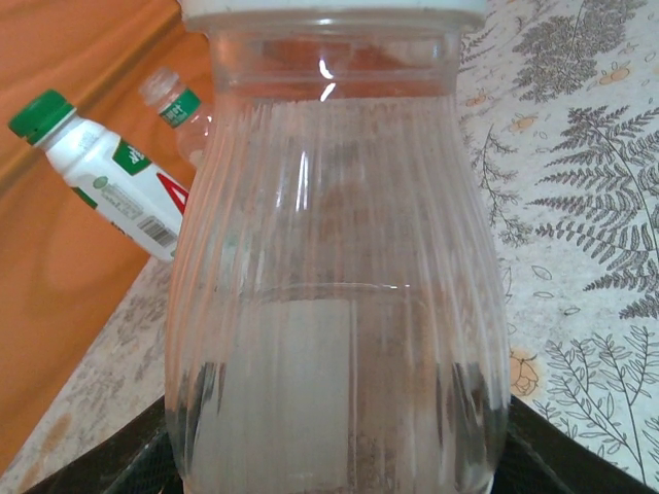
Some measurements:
Need to know how long the green cap is before moving on. Use cm.
Answer: approx. 3.9 cm
